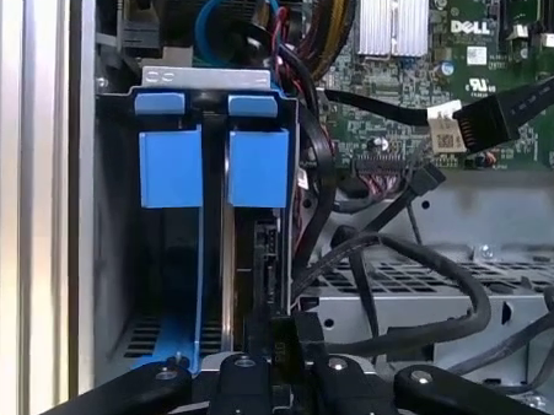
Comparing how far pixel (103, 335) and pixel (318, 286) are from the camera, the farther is pixel (318, 286).
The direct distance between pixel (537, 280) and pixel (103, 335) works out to 23.3 cm.
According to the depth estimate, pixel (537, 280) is 28.2 cm from the camera.
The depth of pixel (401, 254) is 32.4 cm.
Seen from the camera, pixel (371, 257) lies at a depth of 32.0 cm.
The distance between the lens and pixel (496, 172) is 34.0 cm.
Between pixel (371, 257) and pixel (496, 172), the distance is 10.7 cm.
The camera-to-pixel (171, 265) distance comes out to 30.8 cm.
